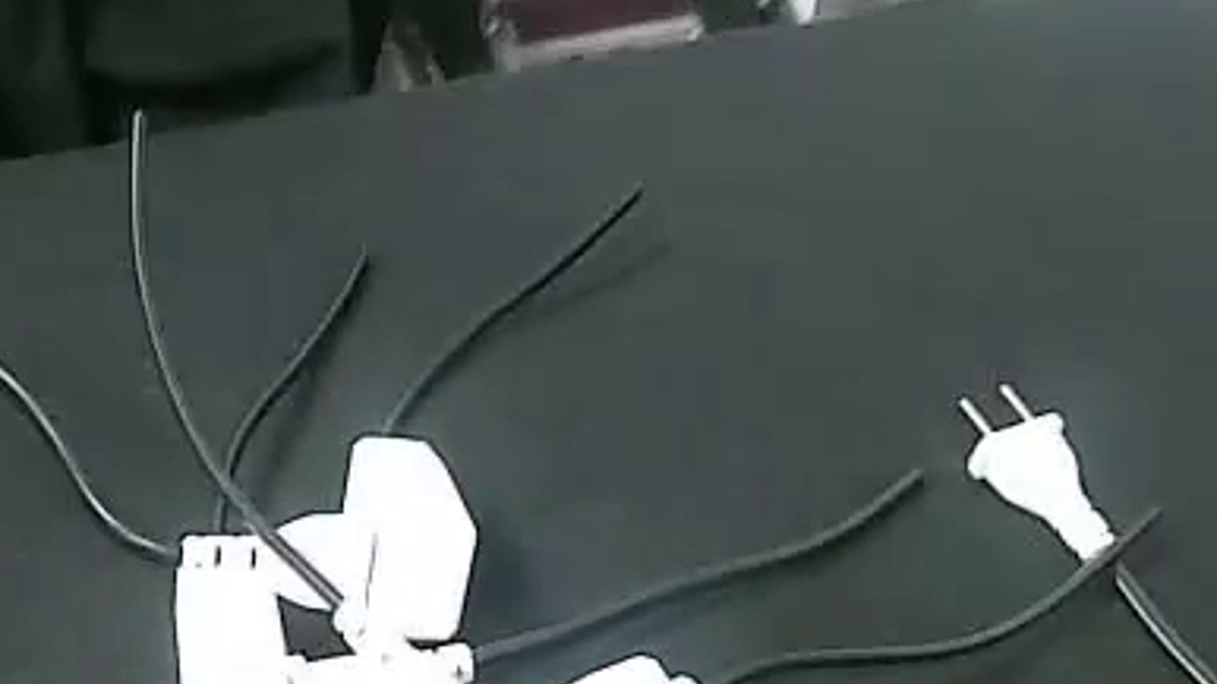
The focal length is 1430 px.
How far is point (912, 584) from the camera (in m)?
0.33
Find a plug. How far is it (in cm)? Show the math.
Pixel: (1023, 461)
Edge pixels: (958, 400), (1094, 507)
Span in pixels = √((1094 − 958)² + (507 − 400)²) = 173 px
Actual span ≈ 4.4 cm
Depth = focal length × actual span / span in pixels = 1430 × 4.4 / 173 = 36.4 cm
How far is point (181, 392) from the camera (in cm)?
36.6
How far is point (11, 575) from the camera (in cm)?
33.1
